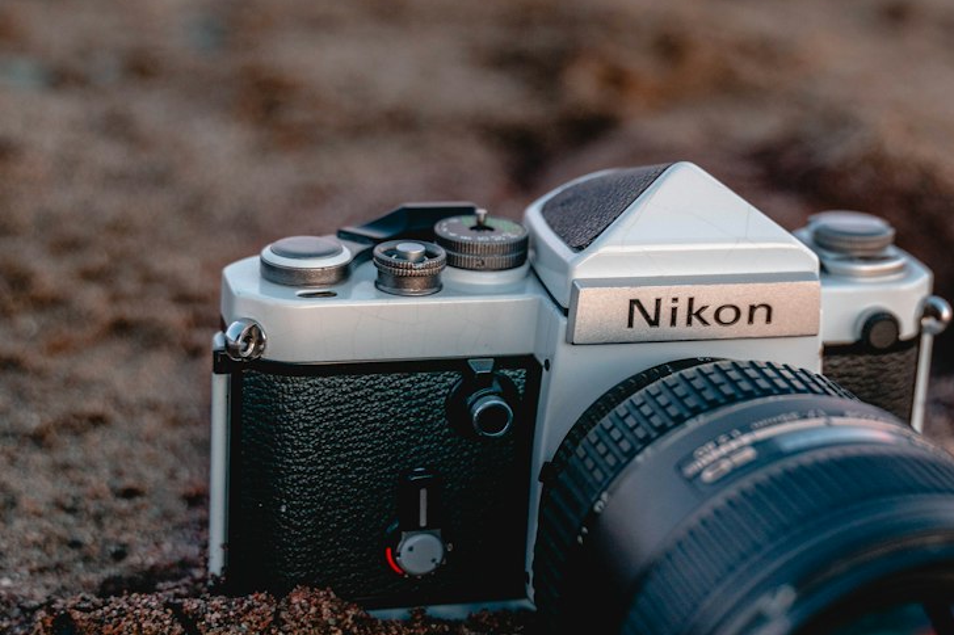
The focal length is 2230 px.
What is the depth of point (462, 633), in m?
0.455
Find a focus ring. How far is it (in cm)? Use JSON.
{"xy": [756, 558], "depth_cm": 36.2}
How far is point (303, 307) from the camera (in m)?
0.419
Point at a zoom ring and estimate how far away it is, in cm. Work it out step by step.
Position in the image: (635, 436)
Edges: (533, 554), (763, 361)
Size in the image = sqrt((763 - 533)**2 + (554 - 361)**2) = 300 px
Real size ~ 5.5 cm
Distance = focal length * real size / size in the image = 2230 * 5.5 / 300 = 40.9 cm
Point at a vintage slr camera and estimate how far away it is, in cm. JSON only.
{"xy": [702, 555], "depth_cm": 37.1}
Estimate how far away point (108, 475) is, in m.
0.531
